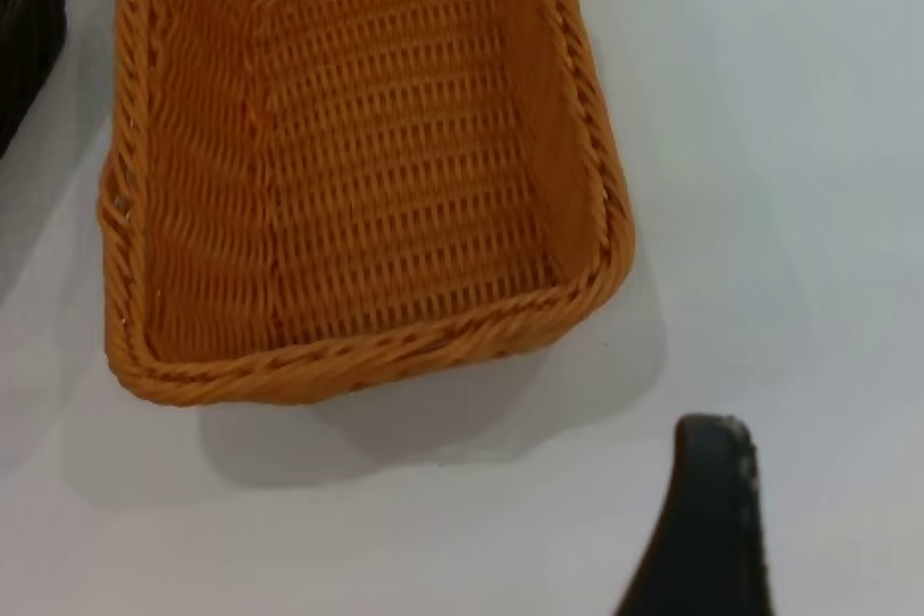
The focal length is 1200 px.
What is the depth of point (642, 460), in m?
0.432
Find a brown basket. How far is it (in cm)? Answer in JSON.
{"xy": [365, 189], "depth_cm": 49.6}
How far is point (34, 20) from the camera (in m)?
0.517
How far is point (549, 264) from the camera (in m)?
0.472
